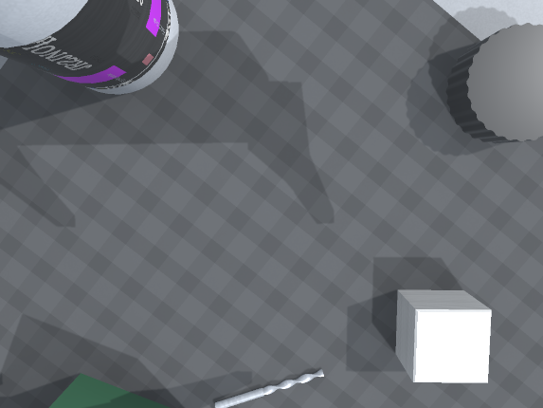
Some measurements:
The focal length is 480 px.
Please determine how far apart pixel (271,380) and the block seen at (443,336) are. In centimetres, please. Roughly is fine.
That's roughly 8 cm.

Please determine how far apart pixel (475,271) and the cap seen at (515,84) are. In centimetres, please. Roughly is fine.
That's roughly 8 cm.

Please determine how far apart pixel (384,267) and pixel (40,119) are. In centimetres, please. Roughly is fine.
That's roughly 15 cm.

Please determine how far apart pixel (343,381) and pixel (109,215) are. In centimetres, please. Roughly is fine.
That's roughly 12 cm.

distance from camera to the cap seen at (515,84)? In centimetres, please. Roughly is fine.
Its depth is about 17 cm.

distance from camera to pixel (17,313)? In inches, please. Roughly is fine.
Its depth is about 8 in.

